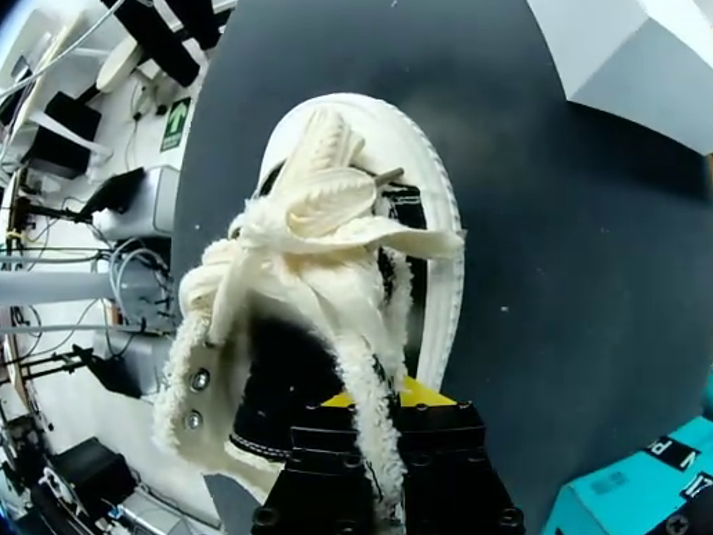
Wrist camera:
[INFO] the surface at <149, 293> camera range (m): 0.817
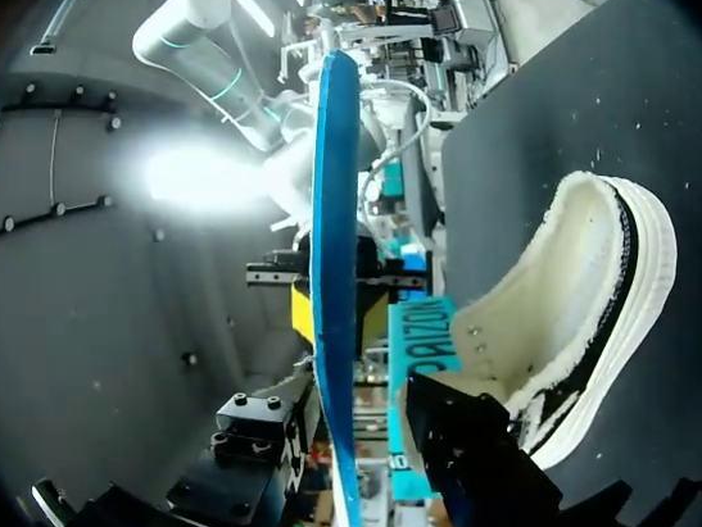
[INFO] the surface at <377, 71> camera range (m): 3.124
